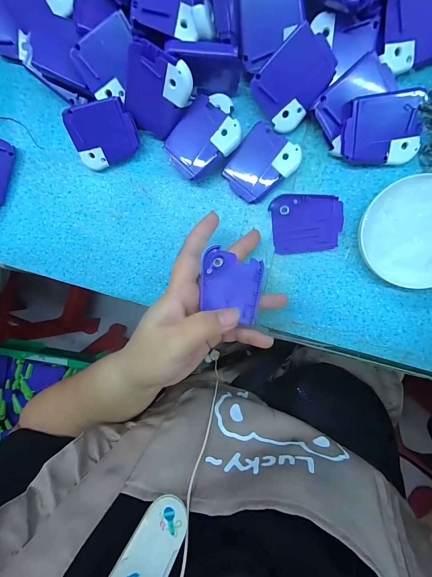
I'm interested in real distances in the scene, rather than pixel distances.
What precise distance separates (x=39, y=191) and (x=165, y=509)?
314 millimetres

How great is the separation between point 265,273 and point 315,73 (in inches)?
6.59

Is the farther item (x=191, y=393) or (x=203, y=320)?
(x=191, y=393)

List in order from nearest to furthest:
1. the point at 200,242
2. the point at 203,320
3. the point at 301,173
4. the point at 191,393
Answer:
1. the point at 203,320
2. the point at 200,242
3. the point at 301,173
4. the point at 191,393

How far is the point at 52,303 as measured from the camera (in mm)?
869

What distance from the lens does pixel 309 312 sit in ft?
0.855

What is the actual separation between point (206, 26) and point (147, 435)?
0.330 meters

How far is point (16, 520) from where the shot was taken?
0.165 metres

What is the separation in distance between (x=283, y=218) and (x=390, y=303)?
12.8 centimetres

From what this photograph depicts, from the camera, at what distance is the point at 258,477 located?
0.204 metres

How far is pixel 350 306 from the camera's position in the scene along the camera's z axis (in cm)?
25.4

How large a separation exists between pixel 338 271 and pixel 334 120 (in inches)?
5.00

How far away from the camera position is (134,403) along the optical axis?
0.238m

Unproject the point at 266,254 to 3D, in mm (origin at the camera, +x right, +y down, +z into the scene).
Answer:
(49, -33, 259)

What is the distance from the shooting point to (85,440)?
215mm

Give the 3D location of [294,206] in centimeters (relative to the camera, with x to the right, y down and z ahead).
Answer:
(6.9, -7.2, 23.4)

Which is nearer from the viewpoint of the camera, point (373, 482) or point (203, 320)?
point (203, 320)

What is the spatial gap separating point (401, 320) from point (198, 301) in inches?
7.55

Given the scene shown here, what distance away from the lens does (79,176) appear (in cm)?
27.9

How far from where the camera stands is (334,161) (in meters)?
0.243

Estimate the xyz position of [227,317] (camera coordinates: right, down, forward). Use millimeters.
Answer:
(9, 21, 192)

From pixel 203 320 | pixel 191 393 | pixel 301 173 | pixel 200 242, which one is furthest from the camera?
pixel 191 393

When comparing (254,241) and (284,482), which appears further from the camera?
(254,241)
